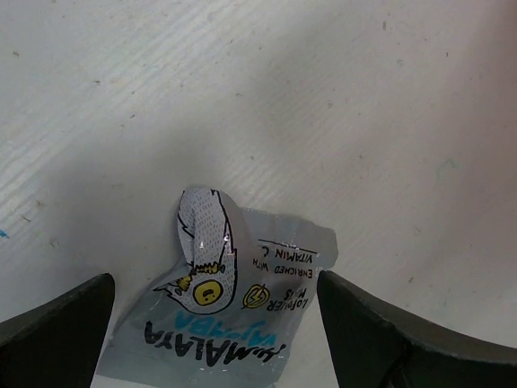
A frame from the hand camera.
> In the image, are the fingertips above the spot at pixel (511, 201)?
No.
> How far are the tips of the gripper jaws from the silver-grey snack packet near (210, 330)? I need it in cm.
Looks like 2.7 centimeters.
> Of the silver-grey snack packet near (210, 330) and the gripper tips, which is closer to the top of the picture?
The gripper tips are nearer the top of the picture than the silver-grey snack packet near (210, 330).
